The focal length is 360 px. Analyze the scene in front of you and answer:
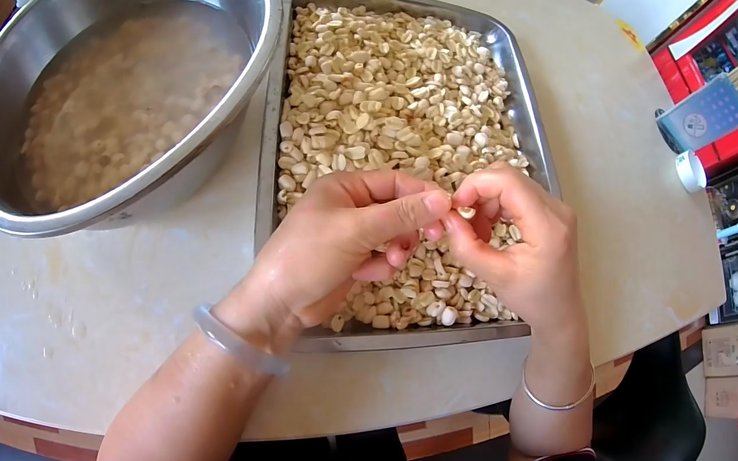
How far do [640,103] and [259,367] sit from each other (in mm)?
729

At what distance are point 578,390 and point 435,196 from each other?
212 millimetres

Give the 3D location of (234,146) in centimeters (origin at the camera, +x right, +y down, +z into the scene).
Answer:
(-11.5, -7.2, 28.9)

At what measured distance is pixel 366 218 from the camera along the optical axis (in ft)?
0.634

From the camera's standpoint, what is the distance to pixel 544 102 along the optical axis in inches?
16.74

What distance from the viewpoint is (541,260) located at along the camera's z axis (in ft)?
0.622

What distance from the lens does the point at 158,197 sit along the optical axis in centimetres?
26.8

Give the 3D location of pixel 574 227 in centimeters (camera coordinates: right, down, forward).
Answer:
(12.4, -0.3, 19.3)

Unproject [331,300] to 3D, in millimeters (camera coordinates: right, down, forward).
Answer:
(-22, 42, 212)

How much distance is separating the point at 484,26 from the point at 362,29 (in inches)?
7.03

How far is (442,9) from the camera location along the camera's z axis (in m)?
0.398

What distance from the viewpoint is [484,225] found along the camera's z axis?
0.773 feet

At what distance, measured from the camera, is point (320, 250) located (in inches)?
7.31

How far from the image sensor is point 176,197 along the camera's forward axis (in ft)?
0.899

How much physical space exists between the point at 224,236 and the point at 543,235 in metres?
0.243

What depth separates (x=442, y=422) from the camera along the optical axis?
0.958m

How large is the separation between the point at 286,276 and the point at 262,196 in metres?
0.103

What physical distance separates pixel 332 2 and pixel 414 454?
1.123 meters
